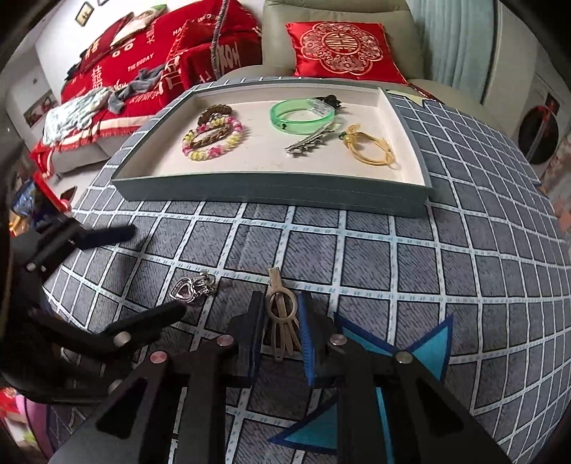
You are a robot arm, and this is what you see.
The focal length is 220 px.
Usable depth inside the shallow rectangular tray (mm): 31
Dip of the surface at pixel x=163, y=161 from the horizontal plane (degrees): 2
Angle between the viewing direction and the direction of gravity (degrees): 34
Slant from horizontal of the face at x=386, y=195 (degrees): 88
